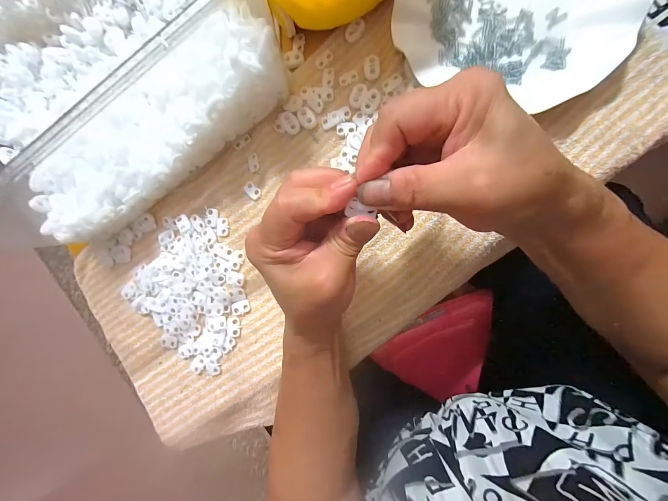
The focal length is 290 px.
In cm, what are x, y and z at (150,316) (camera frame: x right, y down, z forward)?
(-19.4, 7.0, 30.6)

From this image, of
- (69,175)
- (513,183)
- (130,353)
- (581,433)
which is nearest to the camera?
(513,183)

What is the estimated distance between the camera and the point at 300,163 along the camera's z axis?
0.933 ft

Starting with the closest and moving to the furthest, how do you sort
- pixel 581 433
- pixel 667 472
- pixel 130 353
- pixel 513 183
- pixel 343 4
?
pixel 513 183 < pixel 667 472 < pixel 581 433 < pixel 343 4 < pixel 130 353

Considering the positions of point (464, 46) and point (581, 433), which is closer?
point (581, 433)

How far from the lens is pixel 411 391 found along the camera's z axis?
0.395 metres

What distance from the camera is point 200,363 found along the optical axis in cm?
29.2

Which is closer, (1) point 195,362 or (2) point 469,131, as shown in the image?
(2) point 469,131

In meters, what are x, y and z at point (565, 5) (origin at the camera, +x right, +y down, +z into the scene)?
(0.194, -0.205, 0.243)

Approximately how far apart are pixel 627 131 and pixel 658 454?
0.232m

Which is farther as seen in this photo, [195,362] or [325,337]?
[195,362]

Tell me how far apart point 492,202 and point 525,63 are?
0.209 m

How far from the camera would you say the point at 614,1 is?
0.230m

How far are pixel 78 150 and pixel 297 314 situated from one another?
0.902ft

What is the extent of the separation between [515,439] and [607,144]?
0.243 m

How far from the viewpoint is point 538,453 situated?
0.188 metres

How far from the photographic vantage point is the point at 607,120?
24.0 centimetres

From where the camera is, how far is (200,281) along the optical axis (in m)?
0.289

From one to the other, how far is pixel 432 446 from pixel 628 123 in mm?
304

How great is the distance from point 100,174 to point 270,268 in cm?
22.5

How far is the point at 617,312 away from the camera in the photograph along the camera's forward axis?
0.190m

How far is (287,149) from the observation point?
28.8 cm

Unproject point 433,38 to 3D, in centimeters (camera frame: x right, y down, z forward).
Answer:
(8.8, -18.7, 25.6)
